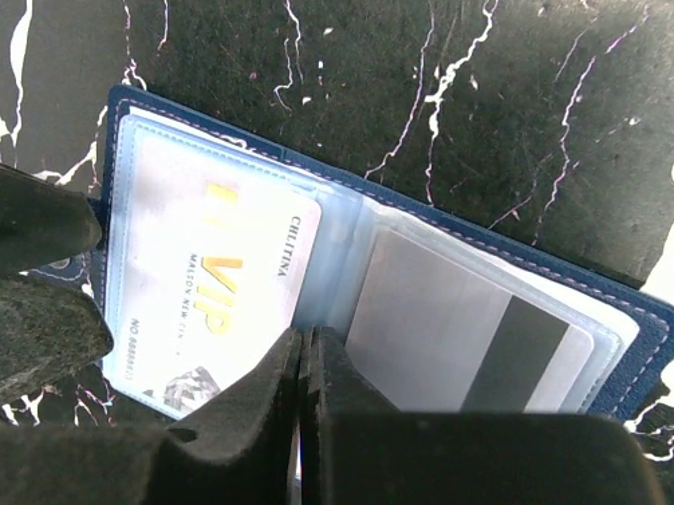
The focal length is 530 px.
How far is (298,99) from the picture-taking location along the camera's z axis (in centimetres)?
13.4

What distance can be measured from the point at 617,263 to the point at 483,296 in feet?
0.097

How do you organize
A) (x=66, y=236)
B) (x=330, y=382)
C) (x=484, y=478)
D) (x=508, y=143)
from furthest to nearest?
(x=66, y=236), (x=508, y=143), (x=330, y=382), (x=484, y=478)

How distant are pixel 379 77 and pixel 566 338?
0.244 feet

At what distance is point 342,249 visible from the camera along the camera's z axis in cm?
13.5

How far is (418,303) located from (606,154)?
5.3 cm

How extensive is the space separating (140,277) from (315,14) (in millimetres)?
90

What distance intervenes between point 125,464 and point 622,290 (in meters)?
0.113

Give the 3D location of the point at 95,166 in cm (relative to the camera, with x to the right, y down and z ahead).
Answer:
(-7.7, -2.7, 16.9)

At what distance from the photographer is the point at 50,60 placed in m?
0.164

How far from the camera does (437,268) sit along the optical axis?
5.05 inches

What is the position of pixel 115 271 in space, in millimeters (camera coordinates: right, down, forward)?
(-68, 6, 162)

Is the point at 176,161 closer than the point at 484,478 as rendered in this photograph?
No

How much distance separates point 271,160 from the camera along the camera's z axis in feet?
0.451

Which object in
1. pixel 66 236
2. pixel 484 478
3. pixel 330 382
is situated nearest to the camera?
pixel 484 478

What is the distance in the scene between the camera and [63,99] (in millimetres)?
166

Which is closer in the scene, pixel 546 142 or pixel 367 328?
pixel 546 142

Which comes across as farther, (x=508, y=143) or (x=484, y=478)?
(x=508, y=143)

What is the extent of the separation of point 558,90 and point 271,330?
0.305 ft

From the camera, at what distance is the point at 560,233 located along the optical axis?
118 mm

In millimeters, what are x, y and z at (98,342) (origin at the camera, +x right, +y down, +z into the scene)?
(-43, 16, 93)

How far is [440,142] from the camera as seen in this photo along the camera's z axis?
0.123 meters

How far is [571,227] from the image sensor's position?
0.117 meters
